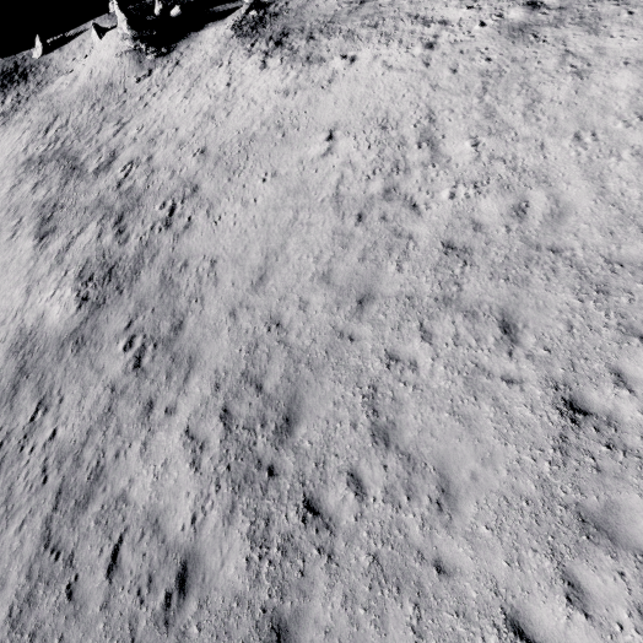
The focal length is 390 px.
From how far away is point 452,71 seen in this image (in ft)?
58.3

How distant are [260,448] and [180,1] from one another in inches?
3268

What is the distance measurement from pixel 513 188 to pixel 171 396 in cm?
1235

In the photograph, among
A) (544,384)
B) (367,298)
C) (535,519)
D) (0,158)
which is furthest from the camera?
(0,158)

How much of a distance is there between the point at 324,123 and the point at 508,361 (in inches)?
607

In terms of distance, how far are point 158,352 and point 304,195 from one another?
8.43m

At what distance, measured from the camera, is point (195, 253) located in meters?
16.3

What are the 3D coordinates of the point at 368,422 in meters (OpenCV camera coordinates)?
(1.12, 2.39, 9.25)

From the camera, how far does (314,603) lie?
718cm

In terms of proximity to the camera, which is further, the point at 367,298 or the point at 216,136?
the point at 216,136

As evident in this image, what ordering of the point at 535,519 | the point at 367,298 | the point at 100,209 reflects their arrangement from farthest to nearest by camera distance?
the point at 100,209 > the point at 367,298 > the point at 535,519

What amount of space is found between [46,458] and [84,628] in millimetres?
5497

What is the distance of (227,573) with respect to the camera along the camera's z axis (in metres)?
8.01

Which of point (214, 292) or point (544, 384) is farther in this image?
point (214, 292)

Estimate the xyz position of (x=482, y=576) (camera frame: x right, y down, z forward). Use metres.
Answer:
(2.75, 4.34, 6.64)

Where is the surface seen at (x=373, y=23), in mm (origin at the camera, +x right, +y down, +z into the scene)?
(3283, -18686, 24924)

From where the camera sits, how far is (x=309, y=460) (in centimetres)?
909

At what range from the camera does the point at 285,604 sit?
7.32 meters

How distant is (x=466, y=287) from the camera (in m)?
10.8

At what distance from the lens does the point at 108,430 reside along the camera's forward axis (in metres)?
11.7

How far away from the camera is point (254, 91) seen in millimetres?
25289

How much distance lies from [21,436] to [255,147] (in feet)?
52.8

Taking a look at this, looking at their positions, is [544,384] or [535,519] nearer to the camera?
[535,519]
